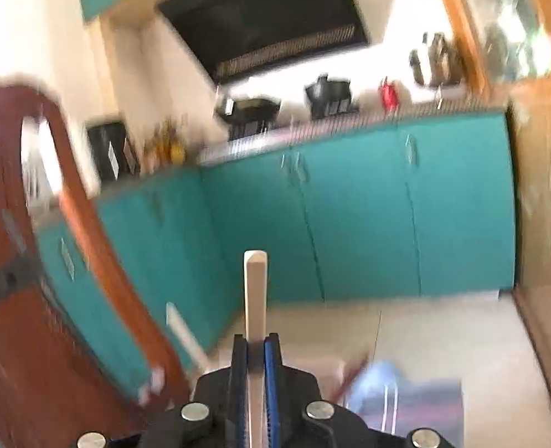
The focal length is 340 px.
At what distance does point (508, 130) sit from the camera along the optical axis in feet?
3.25

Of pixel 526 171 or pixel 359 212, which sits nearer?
pixel 526 171

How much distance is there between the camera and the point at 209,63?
5.441ft

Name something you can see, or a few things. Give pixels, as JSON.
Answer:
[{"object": "pale chopstick", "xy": [256, 300]}]

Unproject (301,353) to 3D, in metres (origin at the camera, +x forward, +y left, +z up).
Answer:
(1.215, -0.101, -0.482)

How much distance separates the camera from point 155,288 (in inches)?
43.55

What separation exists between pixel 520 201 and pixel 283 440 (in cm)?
132.2

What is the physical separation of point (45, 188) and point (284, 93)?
1.25m

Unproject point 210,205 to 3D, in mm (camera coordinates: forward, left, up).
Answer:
(1472, 282, 84)

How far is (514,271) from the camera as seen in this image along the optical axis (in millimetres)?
1116

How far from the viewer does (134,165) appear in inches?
51.66

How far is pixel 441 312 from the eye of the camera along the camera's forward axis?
1222mm

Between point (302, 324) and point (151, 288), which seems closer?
point (151, 288)

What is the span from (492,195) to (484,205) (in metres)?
0.05

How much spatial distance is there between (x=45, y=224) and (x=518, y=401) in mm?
1415

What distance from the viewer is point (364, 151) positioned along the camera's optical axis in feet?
3.92

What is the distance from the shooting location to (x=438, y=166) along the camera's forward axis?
43.98 inches
